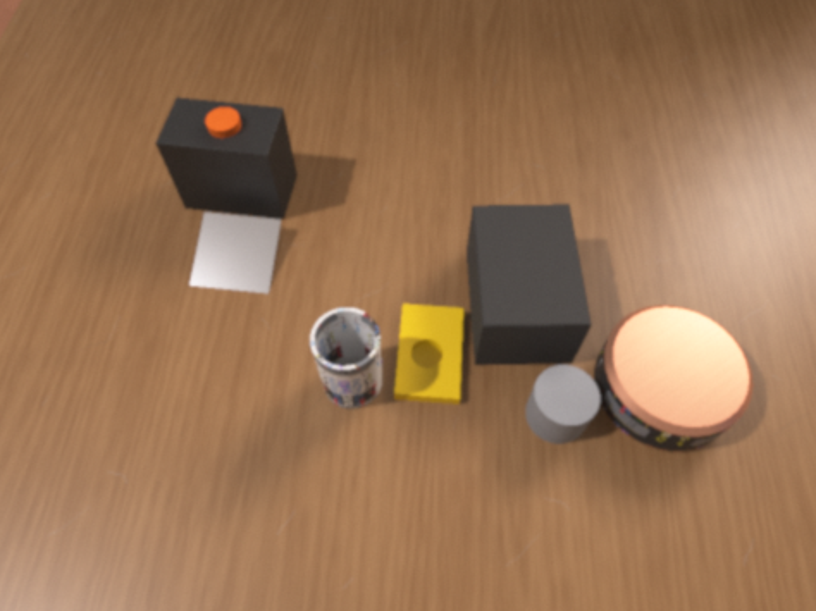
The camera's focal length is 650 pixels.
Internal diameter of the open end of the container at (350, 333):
35 millimeters
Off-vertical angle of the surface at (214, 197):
0°
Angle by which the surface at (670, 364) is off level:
0°
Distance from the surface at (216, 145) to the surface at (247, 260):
80 millimeters
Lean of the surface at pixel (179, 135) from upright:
89°
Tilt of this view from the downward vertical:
31°
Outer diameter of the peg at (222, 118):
22 millimeters
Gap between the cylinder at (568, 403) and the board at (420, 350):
41 millimeters
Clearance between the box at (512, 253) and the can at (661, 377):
13 millimeters
